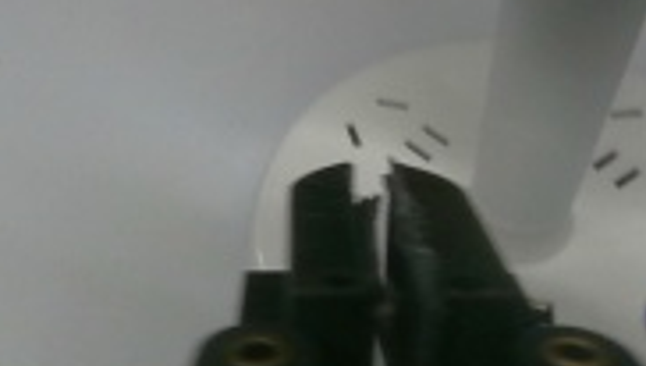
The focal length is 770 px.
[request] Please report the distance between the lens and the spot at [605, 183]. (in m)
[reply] It's roughly 0.175 meters from the lens.
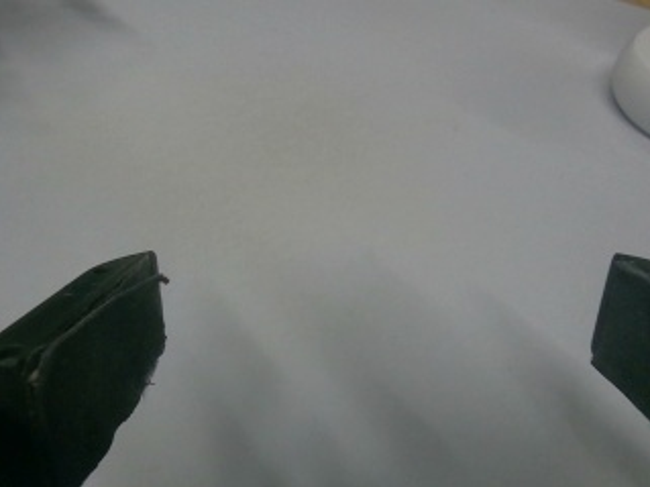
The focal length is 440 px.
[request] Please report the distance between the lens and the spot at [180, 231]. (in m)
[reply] It's roughly 0.187 meters from the lens.
